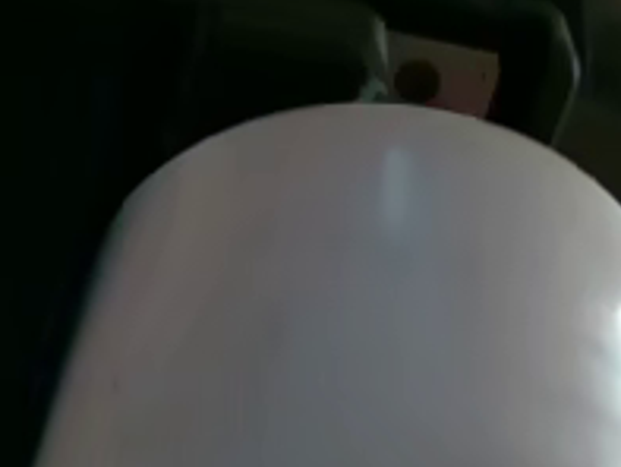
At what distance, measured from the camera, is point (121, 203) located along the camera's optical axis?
101 mm

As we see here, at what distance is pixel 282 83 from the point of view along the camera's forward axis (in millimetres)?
111

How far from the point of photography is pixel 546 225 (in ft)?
0.282

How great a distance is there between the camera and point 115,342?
3.25 inches

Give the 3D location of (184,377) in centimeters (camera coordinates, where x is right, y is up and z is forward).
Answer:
(-0.9, -1.1, 7.4)

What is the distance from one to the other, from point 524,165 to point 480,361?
0.076 feet

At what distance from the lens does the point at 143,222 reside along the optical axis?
9.2 cm

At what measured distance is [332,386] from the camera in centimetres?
7.1

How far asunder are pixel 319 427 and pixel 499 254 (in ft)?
0.074

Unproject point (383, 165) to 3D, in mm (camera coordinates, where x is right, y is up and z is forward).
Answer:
(6, 5, 87)

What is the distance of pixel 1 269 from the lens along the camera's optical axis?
3.71 inches

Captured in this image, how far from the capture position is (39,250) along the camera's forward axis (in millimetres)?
97

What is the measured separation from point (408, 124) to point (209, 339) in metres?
0.027

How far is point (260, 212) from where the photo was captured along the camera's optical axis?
0.085 metres

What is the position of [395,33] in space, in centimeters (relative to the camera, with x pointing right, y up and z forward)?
(1.1, 2.6, 13.7)

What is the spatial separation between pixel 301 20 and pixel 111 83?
22 millimetres
